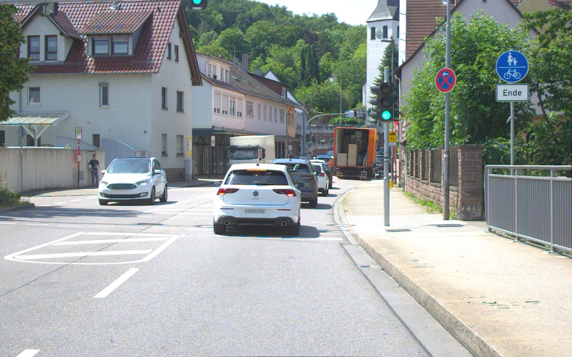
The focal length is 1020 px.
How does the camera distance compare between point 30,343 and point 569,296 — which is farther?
point 569,296

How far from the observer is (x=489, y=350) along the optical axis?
25.9 feet

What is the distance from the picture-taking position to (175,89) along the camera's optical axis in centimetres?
6521

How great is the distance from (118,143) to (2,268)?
4788 cm

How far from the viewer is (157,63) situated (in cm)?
6193

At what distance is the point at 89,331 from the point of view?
8967 mm

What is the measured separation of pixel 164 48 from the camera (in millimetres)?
62783

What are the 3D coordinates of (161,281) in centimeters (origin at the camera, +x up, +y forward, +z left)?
(-133, 1279, 154)

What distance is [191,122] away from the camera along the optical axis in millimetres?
68414

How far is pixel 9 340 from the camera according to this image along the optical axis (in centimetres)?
845

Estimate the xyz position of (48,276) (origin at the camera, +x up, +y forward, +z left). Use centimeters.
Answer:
(-127, 1278, 295)

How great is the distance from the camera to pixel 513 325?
879 centimetres

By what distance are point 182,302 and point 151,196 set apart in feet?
74.4

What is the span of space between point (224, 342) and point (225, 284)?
3888mm

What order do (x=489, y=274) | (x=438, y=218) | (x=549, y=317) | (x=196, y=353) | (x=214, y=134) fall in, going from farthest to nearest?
(x=214, y=134) > (x=438, y=218) > (x=489, y=274) > (x=549, y=317) > (x=196, y=353)

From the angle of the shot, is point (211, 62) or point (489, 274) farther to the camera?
point (211, 62)

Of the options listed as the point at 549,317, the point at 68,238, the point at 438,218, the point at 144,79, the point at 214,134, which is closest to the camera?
the point at 549,317

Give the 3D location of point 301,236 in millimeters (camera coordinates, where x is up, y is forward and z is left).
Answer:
(-1226, 20552, -356)

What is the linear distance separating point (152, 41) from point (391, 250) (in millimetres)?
48931

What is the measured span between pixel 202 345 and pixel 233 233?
1218cm

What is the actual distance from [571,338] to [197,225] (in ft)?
50.9

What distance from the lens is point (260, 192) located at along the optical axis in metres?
19.9

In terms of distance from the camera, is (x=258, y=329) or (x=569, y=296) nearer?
(x=258, y=329)
